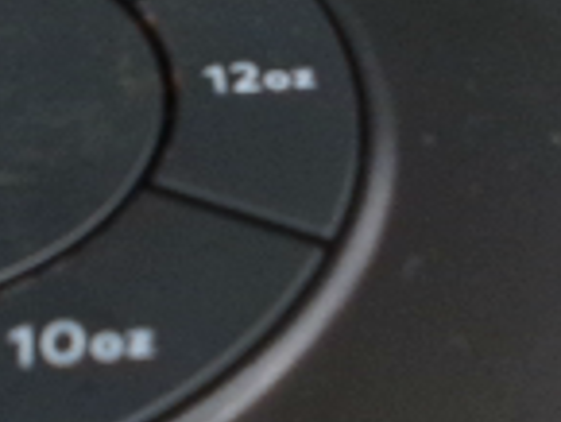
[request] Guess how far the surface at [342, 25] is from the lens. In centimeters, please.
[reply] Its depth is about 9.1 cm.
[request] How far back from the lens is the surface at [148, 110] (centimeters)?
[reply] Close to 8.3 cm.
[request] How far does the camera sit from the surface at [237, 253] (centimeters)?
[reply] Depth: 7.4 cm.
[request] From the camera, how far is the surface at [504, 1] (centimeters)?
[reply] That's 9.5 cm.
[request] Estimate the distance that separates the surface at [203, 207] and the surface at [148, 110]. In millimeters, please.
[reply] roughly 10 mm
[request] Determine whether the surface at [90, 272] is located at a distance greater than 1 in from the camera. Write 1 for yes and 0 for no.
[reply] 1
